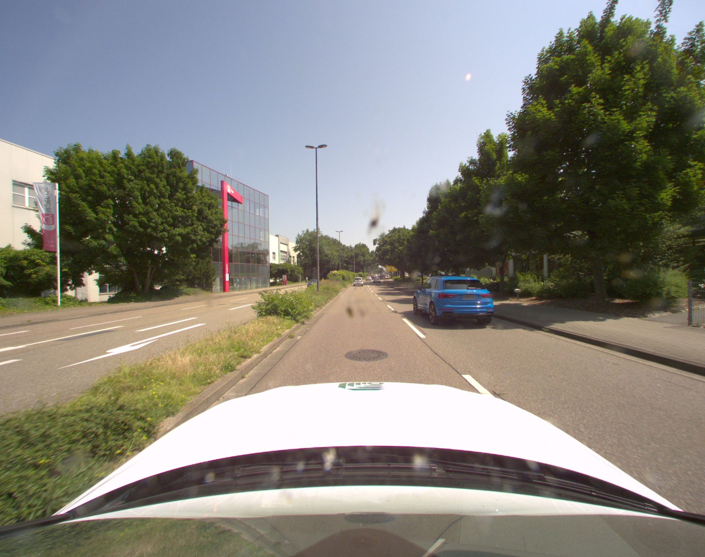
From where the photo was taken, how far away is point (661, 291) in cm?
872

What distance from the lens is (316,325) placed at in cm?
927

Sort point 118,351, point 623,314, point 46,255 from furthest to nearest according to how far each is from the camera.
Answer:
point 46,255
point 623,314
point 118,351

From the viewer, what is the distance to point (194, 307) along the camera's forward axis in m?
18.0

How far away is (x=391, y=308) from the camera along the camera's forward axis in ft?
46.9

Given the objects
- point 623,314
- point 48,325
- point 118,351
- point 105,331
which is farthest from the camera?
point 48,325

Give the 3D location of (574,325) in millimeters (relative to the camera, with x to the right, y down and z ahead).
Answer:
(6246, 1289, 7732)

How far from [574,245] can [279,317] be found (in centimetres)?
1093

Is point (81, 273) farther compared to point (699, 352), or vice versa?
point (81, 273)

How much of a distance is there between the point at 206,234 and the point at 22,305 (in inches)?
435

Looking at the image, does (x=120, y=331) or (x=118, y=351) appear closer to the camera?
(x=118, y=351)

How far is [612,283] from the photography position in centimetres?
1146

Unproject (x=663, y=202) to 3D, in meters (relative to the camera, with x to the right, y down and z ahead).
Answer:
(10.35, -2.49, 9.08)

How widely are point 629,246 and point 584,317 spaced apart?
15.4ft

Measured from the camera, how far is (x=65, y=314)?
15.0 meters

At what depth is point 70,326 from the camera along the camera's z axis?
11.3 m

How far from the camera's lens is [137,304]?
20242 mm

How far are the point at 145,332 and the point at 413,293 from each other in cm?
2223

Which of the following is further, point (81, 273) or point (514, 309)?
point (81, 273)

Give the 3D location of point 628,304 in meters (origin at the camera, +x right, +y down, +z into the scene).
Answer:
(9.81, 0.92, 9.73)

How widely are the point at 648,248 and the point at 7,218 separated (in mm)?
40971

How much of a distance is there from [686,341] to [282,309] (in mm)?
9609

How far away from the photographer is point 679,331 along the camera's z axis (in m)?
6.31
